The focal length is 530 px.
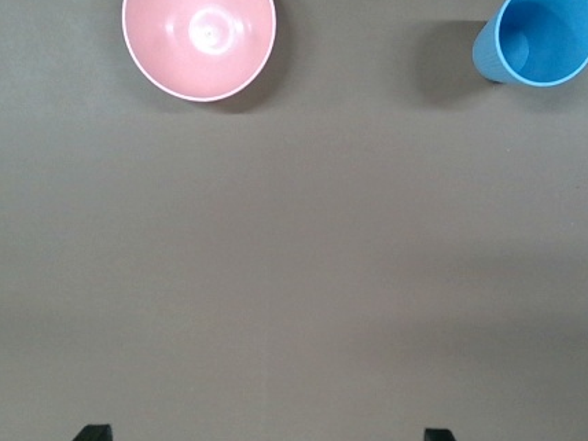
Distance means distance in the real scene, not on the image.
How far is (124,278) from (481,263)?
38.2cm

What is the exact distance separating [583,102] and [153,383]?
0.544 m

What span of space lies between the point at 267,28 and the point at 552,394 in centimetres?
49.5

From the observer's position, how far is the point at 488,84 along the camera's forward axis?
20.88 inches

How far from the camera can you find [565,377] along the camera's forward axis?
0.576 metres

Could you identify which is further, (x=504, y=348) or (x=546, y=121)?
(x=504, y=348)

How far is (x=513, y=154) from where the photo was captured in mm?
540

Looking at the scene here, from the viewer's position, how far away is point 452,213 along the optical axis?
21.70 inches

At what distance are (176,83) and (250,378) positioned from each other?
321 mm

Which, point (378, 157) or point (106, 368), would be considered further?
point (106, 368)

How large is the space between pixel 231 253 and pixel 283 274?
5.9 centimetres

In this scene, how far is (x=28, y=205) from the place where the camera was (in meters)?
0.563

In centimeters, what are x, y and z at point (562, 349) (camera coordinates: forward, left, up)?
(57.0, -29.7, -14.3)

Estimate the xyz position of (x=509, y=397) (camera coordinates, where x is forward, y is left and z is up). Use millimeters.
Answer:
(581, -242, -200)

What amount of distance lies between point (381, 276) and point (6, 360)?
427 mm

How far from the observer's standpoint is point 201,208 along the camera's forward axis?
21.97 inches

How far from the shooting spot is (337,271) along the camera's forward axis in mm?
564

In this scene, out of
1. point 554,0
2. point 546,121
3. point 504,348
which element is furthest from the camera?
point 504,348

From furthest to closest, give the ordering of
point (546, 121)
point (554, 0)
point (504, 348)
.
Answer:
point (504, 348)
point (546, 121)
point (554, 0)

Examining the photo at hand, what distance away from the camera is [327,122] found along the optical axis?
541mm

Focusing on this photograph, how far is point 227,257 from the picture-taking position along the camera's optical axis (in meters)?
0.565

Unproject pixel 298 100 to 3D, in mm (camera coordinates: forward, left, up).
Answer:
(538, -5, 119)

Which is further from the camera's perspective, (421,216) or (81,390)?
(81,390)
